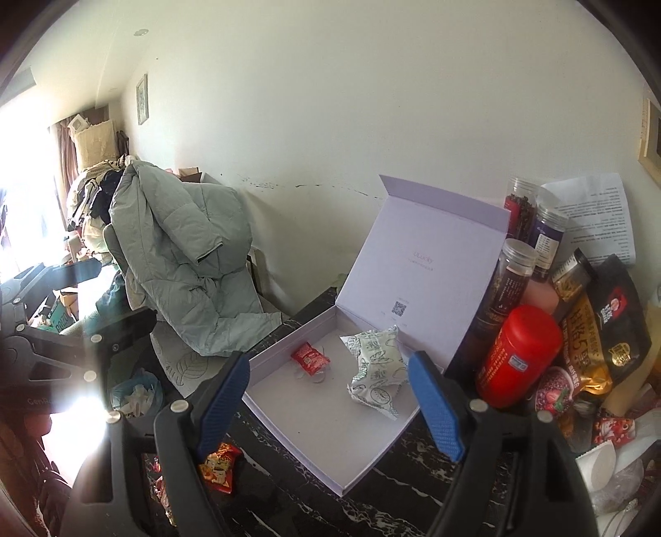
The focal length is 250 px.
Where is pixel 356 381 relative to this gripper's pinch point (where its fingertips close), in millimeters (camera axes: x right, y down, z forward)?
(36, 87, 186)

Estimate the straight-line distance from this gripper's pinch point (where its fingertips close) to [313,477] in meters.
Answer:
0.25

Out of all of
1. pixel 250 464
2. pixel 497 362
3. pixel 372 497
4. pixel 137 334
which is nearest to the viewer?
pixel 137 334

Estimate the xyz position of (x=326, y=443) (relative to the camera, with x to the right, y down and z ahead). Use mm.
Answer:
(-3, 216, 300)

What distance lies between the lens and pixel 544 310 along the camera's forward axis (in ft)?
0.97

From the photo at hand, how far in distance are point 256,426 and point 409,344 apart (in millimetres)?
262

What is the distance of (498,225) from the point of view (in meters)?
0.31

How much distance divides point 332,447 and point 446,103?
60.9 cm

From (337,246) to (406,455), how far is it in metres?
0.55

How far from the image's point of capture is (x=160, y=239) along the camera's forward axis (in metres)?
0.67

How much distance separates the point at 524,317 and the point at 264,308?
2.810ft

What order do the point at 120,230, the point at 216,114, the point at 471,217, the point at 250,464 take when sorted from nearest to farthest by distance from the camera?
1. the point at 250,464
2. the point at 471,217
3. the point at 120,230
4. the point at 216,114

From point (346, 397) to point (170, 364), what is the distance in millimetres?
646

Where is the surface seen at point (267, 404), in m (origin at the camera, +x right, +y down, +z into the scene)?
(-0.093, 0.180, 0.349)

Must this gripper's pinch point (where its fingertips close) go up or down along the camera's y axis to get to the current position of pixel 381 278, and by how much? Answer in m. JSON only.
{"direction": "up", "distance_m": 0.049}

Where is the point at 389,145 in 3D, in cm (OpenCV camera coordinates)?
(13.1, -30.2, 47.4)

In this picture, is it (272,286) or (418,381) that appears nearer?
(418,381)

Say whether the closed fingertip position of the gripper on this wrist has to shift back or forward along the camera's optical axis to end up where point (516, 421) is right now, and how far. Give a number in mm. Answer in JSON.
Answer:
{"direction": "back", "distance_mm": 66}

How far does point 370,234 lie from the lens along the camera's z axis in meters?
0.45

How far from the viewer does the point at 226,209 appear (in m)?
0.82

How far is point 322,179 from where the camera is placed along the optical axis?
62.7 cm

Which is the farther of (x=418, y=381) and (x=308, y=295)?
(x=308, y=295)

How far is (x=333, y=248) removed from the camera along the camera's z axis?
720 mm

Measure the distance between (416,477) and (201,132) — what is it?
1.29 m

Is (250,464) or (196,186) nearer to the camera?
(250,464)

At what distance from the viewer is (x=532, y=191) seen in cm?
29.9

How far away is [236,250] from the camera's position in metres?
0.86
